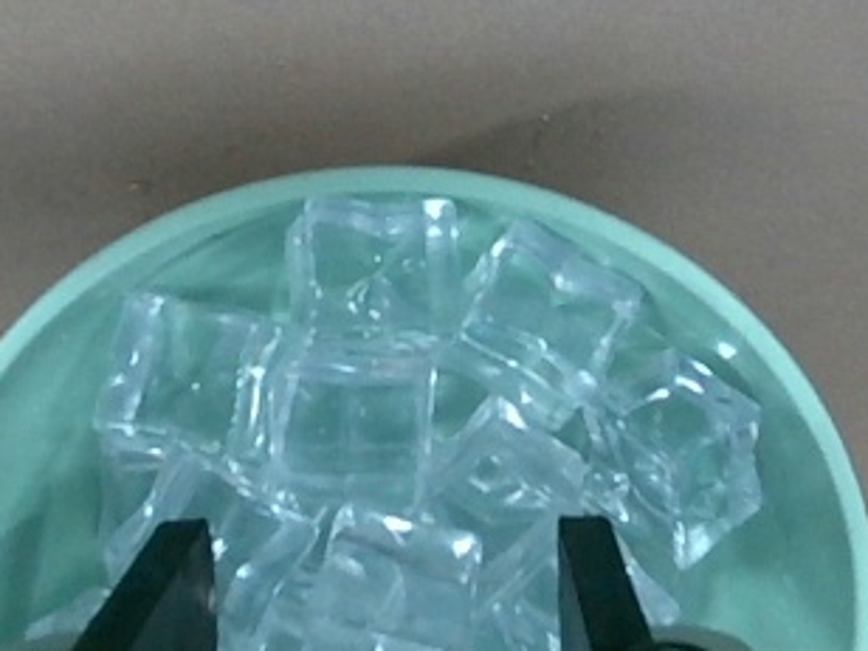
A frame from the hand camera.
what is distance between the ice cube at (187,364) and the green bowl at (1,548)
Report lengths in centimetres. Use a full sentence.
The vector from the ice cube at (187,364) to the green bowl at (1,548) has a length of 3.8 centimetres.
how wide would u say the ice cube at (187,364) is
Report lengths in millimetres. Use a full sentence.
The ice cube at (187,364) has a width of 23 millimetres.
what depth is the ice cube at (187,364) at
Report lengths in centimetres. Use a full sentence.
The estimated depth of the ice cube at (187,364) from the camera is 17.3 centimetres.
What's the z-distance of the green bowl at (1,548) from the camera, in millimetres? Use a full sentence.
Relative to the camera, the green bowl at (1,548) sits at a depth of 161 millimetres.
